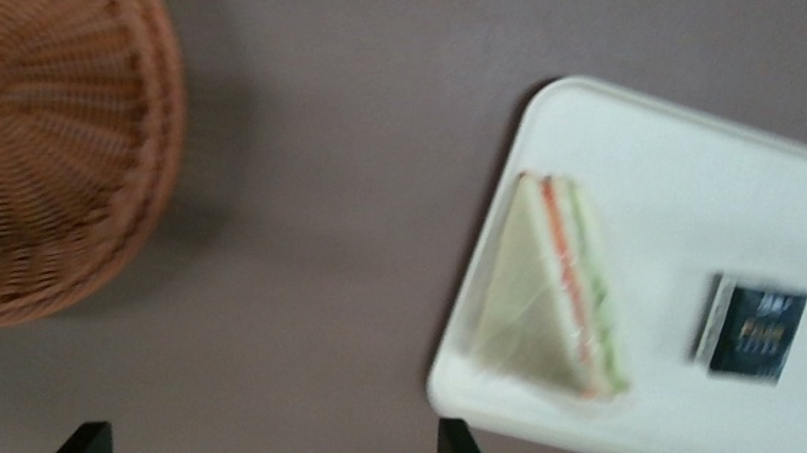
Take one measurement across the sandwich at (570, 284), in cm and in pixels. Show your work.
True size ~ 13.5 cm
Endpoints: (546, 384), (591, 200)
Apparent size = sqrt((591 - 546)**2 + (384 - 200)**2) = 189 px
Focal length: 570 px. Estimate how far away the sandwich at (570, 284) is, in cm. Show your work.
Depth = focal length * true size / apparent size = 570 * 13.5 / 189 = 40.7 cm
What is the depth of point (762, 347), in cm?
42.0
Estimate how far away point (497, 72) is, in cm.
38.0
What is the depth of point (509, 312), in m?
0.418
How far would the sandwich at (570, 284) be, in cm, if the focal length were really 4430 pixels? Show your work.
Depth = focal length * true size / apparent size = 4430 * 13.5 / 189 = 316.4 cm
